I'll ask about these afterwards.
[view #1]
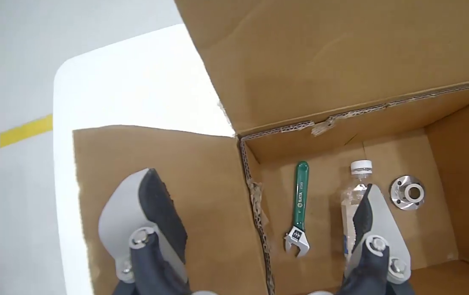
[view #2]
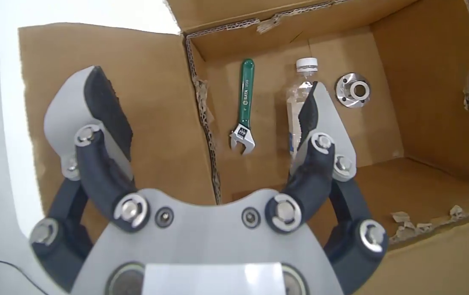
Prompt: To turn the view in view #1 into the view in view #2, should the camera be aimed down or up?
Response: down

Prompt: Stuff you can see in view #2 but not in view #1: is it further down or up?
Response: down

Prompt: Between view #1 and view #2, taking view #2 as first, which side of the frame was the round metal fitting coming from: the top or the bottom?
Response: the top

